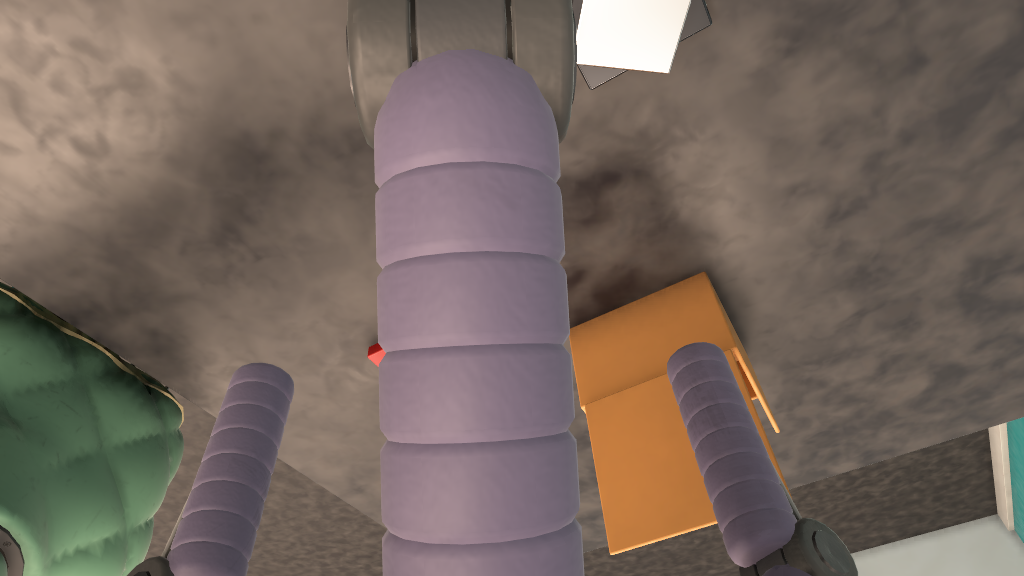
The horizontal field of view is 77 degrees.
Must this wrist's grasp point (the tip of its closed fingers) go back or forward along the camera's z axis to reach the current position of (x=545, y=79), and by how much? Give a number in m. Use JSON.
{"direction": "back", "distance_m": 0.086}

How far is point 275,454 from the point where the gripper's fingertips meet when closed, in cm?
5.6

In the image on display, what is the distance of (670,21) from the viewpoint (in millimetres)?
394

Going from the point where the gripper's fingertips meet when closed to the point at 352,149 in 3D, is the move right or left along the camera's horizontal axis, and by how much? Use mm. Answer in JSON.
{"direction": "left", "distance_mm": 113}

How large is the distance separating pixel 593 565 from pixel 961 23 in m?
2.915

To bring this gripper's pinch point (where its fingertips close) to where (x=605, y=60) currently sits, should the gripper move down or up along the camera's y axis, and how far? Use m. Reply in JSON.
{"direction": "up", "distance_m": 0.140}

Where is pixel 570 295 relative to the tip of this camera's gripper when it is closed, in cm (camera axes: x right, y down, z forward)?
(6.1, 1.0, 46.7)

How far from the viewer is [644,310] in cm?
59.3

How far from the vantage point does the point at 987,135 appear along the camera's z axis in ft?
1.666

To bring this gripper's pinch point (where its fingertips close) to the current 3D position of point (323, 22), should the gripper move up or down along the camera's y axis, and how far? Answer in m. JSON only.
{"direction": "up", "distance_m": 0.170}

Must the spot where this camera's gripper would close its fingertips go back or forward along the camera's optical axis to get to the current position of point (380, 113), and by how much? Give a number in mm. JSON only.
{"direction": "back", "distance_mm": 86}

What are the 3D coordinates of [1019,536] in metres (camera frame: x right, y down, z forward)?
(2.153, 1.054, 2.750)

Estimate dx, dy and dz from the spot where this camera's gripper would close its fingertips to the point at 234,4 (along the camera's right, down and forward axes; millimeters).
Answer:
(-169, -177, 279)

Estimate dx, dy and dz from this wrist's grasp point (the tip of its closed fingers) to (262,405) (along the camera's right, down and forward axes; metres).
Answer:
(-0.046, 0.028, 0.004)

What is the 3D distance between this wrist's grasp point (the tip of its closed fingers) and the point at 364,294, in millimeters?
469

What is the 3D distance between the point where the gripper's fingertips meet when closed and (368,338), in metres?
0.510

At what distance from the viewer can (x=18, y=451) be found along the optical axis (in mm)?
589

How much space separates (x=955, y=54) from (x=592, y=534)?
0.715 meters

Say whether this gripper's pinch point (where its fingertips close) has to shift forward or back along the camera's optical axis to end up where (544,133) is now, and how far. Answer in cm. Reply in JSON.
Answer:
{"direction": "back", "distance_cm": 8.7}
